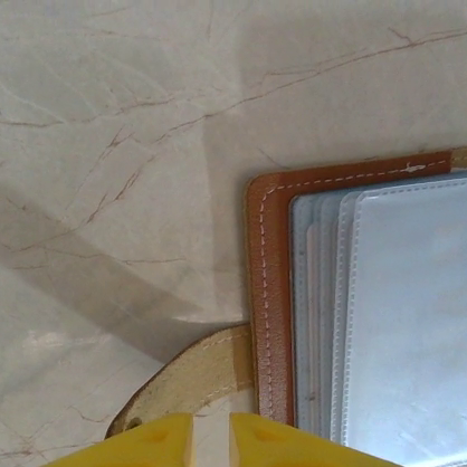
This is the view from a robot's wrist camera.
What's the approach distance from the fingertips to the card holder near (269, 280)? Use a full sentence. To be level with the card holder near (269, 280), the gripper must still advance 3.4 cm.
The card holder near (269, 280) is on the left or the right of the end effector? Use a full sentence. The card holder near (269, 280) lies to the gripper's right.
